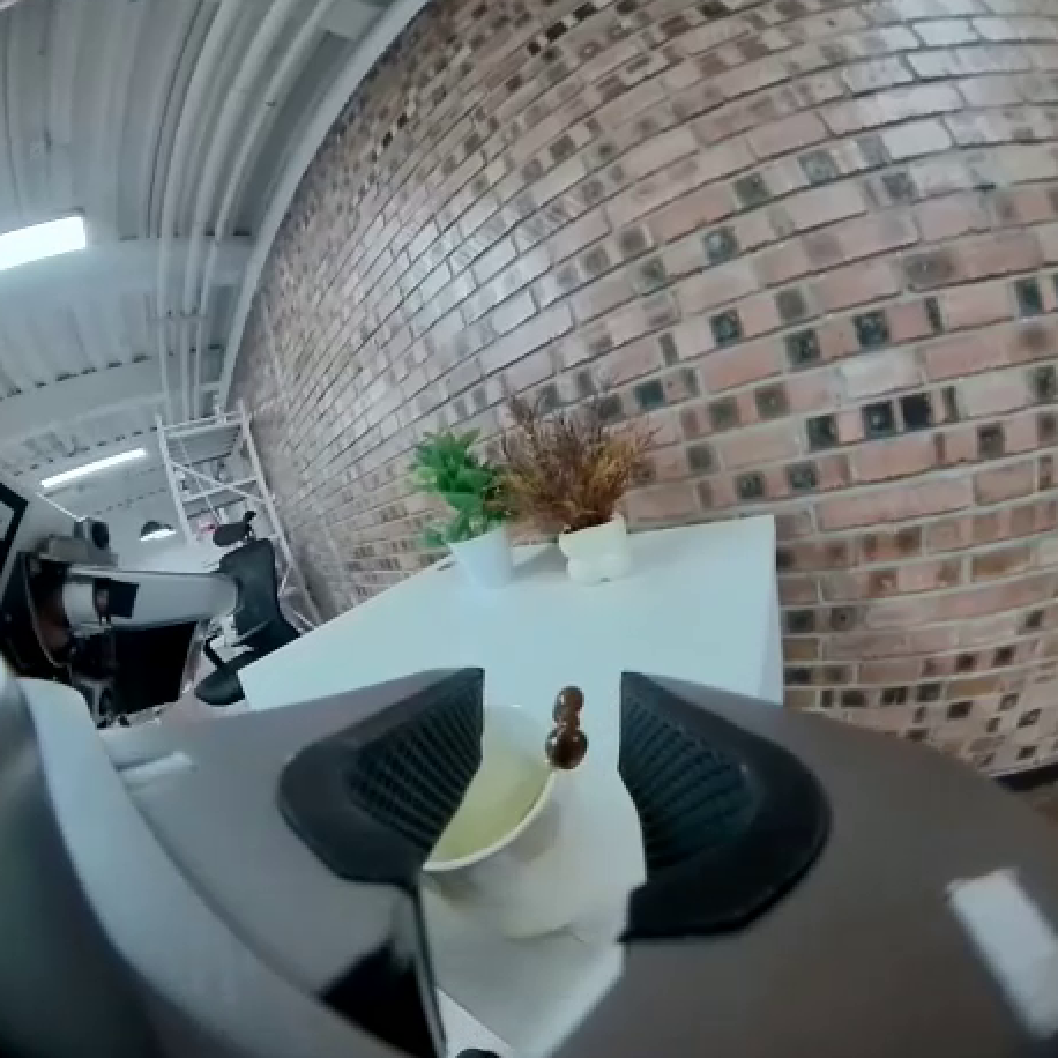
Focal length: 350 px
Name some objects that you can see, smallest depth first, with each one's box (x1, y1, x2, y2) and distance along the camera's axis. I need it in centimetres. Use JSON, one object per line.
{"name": "brown dried plant", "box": [499, 395, 654, 534], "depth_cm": 42.1}
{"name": "white flower pot", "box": [557, 515, 633, 584], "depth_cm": 46.0}
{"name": "green potted plant", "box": [413, 432, 513, 587], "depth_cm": 56.1}
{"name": "white flower pot", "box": [448, 527, 513, 589], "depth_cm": 56.6}
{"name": "black office chair", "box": [194, 531, 300, 705], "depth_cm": 131.1}

